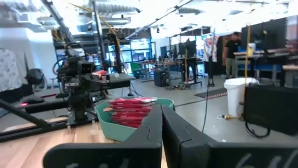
Q: depth of the point at (x=192, y=16)
(Unit: m) Leave out the unit.
A: 5.03
Q: depth of the open concrete floor at (x=195, y=101)
(Unit: m) Leave out the unit.
A: 3.39
Q: depth of the standing person at (x=231, y=46)
(Unit: m) Leave out the unit.
A: 4.33
Q: depth of the point at (x=129, y=65)
(Unit: m) Leave out the unit.
A: 5.51
Q: depth of the point at (x=65, y=109)
(Unit: m) Leave out the unit.
A: 0.97
Q: depth of the point at (x=102, y=127)
(Unit: m) Leave out the unit.
A: 0.55
Q: What distance separates the point at (x=51, y=37) from the camera in m? Leave out the unit.
A: 4.71
